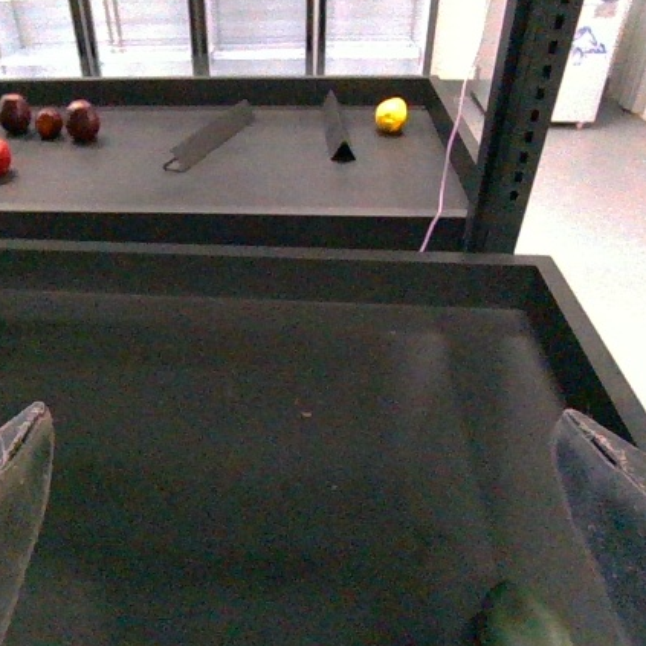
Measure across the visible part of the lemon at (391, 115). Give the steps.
Real span ≈ 8.9 cm
Edges: (391, 96), (391, 135)
Apparent span = 135 - 96 = 39 px
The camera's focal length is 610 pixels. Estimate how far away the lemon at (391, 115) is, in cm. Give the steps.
Depth = focal length · real span / apparent span = 610 · 8.9 / 39 = 139.2 cm
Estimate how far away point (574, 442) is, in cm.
9.5
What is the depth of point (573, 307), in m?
0.697
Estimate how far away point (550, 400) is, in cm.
66.6
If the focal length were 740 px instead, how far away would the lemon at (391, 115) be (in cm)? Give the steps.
Depth = focal length · real span / apparent span = 740 · 8.9 / 39 = 168.9 cm
